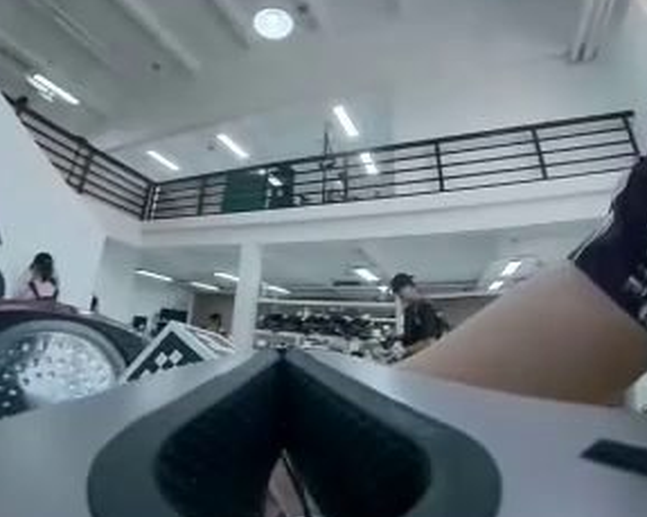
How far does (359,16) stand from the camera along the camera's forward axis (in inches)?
199.15

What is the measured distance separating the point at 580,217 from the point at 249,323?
4379 mm

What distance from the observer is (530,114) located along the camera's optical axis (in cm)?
428.3

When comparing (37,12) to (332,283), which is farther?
(332,283)

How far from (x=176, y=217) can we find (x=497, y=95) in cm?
551.9

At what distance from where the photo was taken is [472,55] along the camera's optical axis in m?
4.75

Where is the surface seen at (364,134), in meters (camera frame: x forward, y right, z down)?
(7.624, 1.002, -2.861)

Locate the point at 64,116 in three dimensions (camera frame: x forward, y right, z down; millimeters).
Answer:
(6611, -6569, -3386)

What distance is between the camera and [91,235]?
11.233 ft

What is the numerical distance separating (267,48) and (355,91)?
2169 millimetres

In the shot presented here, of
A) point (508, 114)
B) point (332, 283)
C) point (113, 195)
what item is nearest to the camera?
point (508, 114)

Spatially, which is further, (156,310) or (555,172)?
(156,310)

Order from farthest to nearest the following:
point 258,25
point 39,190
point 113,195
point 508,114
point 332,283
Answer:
point 332,283 → point 113,195 → point 508,114 → point 258,25 → point 39,190

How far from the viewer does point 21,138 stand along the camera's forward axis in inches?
95.49

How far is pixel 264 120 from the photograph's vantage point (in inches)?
278.82

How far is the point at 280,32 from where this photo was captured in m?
3.90

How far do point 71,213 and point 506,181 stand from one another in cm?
534.2

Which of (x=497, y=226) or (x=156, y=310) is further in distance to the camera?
(x=156, y=310)

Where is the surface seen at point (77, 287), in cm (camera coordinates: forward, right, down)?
(325.6, -268.6, 43.6)

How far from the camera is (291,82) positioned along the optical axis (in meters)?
5.75

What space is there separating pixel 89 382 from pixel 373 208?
13.680 ft

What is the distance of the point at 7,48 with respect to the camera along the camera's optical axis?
4484mm

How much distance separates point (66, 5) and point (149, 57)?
2011mm
